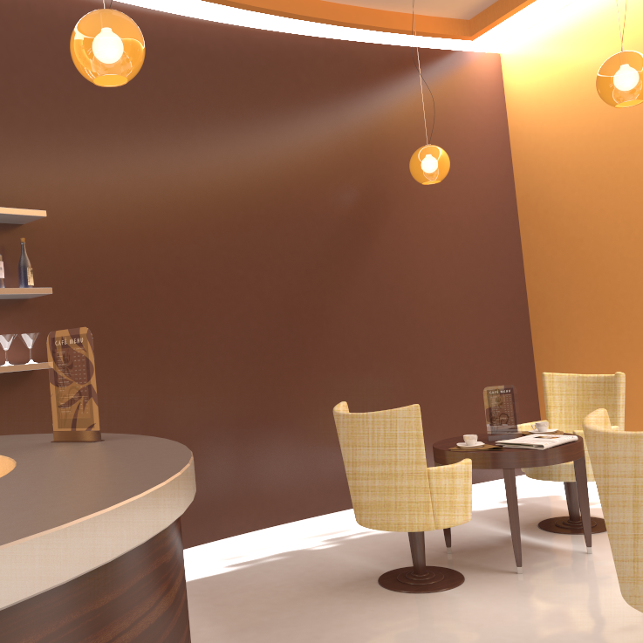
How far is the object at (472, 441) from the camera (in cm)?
458.9
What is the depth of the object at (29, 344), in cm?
443.4
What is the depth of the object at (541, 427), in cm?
488.3
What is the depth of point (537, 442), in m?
4.481
